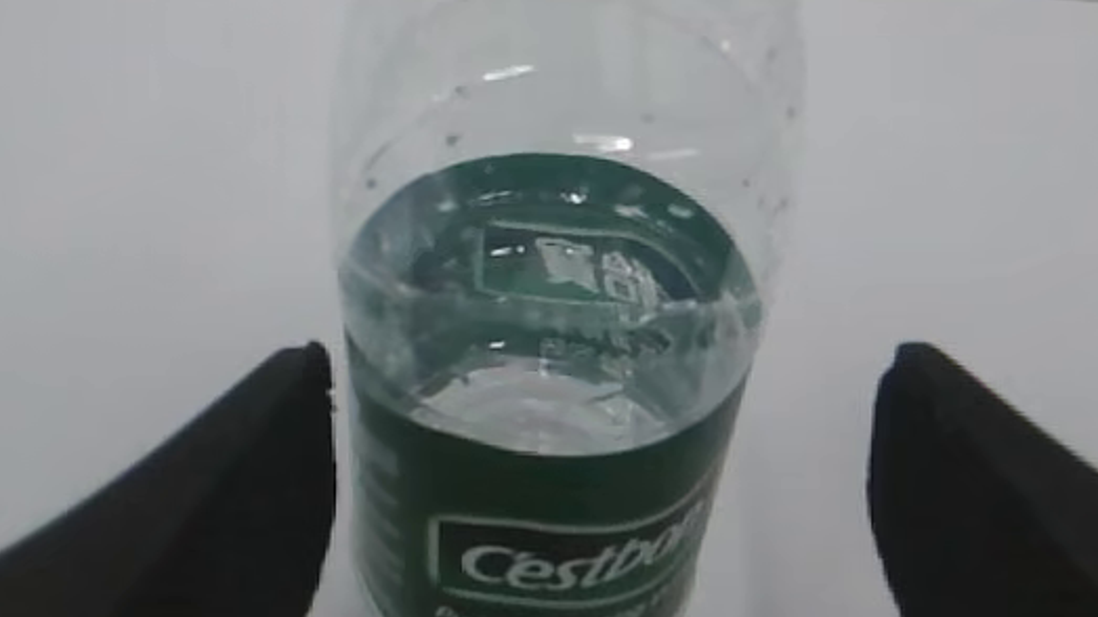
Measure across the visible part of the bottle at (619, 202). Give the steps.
Physical size ≈ 12.6 cm
Edges: (334, 202), (790, 202)
Size in pixels = 790 - 334 = 456 px
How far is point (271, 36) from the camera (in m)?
0.339
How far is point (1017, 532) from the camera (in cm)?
8.4
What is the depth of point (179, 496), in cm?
8.4
